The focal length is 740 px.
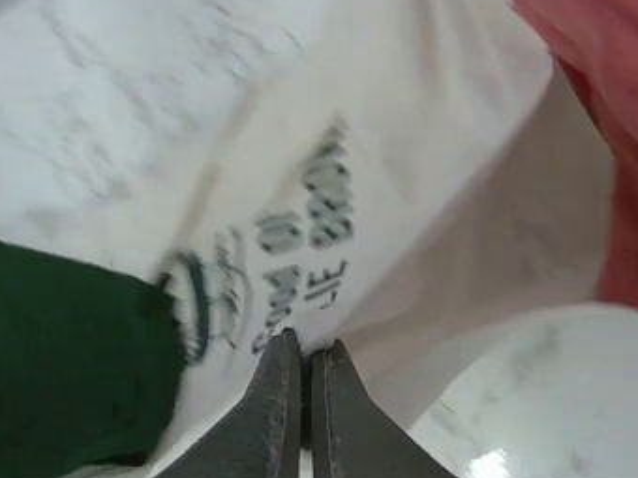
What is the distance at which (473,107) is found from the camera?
1.294 ft

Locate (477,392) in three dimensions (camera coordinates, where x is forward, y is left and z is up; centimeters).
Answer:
(38.2, -8.3, -8.1)

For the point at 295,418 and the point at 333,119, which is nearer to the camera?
the point at 295,418

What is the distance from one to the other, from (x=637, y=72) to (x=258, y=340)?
277mm

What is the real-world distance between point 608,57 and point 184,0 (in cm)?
34.3

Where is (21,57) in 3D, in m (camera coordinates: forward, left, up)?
(0.625, 0.254, 0.155)

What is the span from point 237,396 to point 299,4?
25.3cm

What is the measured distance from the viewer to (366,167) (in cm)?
42.9

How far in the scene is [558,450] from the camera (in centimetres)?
35.7

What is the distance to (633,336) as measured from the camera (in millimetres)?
345

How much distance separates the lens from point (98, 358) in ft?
1.695

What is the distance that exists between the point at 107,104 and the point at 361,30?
0.725 feet

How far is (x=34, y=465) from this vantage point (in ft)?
1.715

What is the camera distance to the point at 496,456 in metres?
0.373

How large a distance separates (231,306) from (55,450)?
0.175 metres

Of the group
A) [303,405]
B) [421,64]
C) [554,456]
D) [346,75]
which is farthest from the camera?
[346,75]

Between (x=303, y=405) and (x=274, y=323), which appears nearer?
(x=303, y=405)

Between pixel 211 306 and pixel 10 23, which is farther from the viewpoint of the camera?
pixel 10 23

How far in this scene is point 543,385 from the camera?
0.364 meters

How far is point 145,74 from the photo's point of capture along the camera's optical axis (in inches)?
21.26

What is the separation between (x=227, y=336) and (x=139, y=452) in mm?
97

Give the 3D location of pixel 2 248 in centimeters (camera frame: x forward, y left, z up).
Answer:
(60.1, 26.0, -0.8)

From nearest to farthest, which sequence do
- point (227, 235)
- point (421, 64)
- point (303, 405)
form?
point (303, 405)
point (421, 64)
point (227, 235)
